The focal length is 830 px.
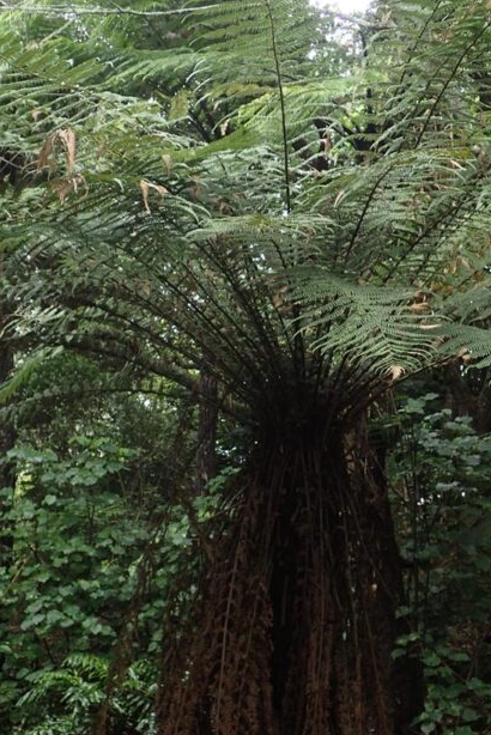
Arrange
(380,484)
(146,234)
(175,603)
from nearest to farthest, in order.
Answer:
1. (146,234)
2. (175,603)
3. (380,484)

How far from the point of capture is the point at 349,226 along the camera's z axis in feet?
5.47

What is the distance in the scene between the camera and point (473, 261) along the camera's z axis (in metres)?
1.92

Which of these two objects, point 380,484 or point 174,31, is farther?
point 174,31

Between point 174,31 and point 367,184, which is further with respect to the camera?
point 174,31

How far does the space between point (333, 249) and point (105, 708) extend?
1.19m

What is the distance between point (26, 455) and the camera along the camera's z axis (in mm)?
3956

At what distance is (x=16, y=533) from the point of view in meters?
3.98

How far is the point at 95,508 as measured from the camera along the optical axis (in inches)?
166

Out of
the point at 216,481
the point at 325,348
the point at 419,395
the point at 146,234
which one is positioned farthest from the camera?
the point at 419,395

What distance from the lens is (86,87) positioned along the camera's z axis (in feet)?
5.40

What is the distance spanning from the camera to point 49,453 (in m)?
4.07

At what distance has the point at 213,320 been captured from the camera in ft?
6.33

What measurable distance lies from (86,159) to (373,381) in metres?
0.76

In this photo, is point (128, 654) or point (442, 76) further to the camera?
point (128, 654)

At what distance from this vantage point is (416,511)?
321 cm

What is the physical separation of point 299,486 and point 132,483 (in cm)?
359

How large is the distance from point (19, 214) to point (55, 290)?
0.36 metres

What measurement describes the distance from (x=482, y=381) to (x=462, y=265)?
123 inches

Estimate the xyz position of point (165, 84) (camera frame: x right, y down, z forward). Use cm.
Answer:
(-36, -128, 387)

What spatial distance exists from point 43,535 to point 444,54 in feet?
10.4

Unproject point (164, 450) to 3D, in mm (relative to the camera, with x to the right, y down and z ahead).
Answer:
(-500, 517, 5159)

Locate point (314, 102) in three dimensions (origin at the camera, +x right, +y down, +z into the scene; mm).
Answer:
(143, -546, 1750)
